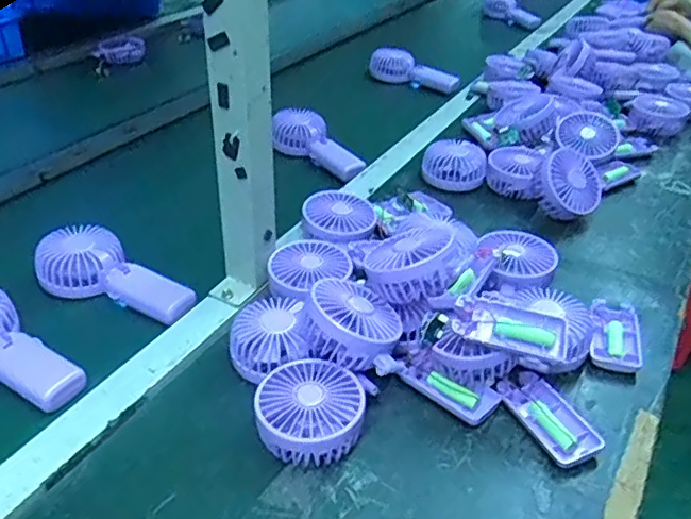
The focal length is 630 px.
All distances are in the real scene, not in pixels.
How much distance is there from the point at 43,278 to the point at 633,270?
66.1 centimetres

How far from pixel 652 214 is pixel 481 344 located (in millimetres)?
455

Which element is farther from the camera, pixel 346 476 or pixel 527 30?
pixel 527 30

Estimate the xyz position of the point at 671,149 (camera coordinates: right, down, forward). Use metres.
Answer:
(0.528, -0.178, 1.017)

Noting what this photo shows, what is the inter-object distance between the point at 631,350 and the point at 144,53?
120.7 centimetres

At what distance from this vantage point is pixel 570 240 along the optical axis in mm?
802

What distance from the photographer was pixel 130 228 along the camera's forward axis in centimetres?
80.3

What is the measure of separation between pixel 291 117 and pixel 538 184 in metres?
0.401

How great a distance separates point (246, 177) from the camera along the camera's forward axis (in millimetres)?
603

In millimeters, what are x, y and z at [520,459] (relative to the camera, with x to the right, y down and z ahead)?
(142, 163, 511)

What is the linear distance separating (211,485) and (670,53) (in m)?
1.347

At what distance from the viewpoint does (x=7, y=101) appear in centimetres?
130.6

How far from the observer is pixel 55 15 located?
1.315m

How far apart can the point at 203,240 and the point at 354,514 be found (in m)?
0.401

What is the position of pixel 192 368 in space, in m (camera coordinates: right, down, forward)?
(-0.142, 0.102, 0.585)

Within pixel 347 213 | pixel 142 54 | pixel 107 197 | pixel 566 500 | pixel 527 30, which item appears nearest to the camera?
pixel 566 500

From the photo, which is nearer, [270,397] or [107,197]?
[270,397]

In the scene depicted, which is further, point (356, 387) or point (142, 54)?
point (142, 54)

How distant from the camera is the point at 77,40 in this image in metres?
1.376

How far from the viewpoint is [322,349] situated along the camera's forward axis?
546 mm

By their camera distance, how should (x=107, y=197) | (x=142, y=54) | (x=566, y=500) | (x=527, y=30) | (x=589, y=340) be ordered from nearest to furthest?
(x=566, y=500), (x=589, y=340), (x=107, y=197), (x=142, y=54), (x=527, y=30)

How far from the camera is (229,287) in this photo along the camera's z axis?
670 mm

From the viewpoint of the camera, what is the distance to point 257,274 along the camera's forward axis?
2.196 feet
